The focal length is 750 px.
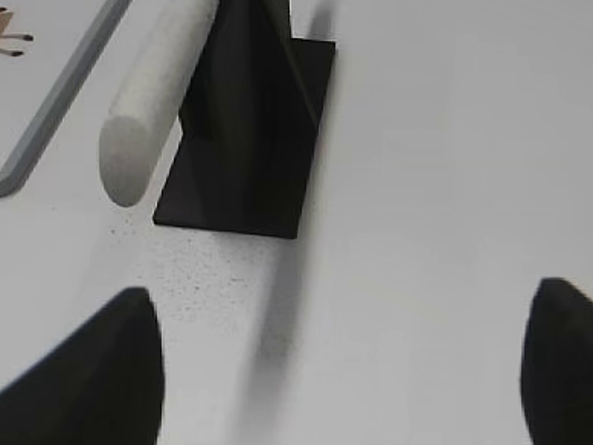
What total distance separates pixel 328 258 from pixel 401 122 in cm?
10.7

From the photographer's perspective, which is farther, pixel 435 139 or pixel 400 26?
pixel 400 26

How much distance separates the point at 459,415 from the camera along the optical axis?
1.106 feet

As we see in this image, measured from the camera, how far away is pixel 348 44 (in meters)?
0.488

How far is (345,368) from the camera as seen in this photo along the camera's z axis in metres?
0.354

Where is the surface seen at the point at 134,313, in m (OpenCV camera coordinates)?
(-0.023, 0.013, 0.108)

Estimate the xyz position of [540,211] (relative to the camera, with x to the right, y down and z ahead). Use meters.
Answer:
(0.133, -0.006, 0.401)

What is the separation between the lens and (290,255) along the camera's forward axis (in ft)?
1.289

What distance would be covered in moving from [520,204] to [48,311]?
251 millimetres

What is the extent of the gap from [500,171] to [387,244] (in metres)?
0.083

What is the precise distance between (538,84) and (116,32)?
0.280m

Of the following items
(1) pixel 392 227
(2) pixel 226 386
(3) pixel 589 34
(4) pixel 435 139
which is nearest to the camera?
(2) pixel 226 386

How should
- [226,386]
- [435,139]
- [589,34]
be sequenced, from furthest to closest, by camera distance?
[589,34], [435,139], [226,386]

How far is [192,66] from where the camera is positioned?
29.2 centimetres

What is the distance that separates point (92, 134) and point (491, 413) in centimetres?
27.5

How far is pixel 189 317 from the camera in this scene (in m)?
0.375

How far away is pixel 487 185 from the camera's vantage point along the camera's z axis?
41.3 cm

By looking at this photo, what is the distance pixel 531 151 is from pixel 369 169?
0.096 metres

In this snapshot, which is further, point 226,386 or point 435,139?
point 435,139

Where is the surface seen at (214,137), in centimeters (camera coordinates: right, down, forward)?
(-3.7, -3.9, 34.4)

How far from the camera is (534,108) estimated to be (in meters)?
0.445

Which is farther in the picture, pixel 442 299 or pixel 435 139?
pixel 435 139

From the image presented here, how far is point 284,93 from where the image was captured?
0.417m
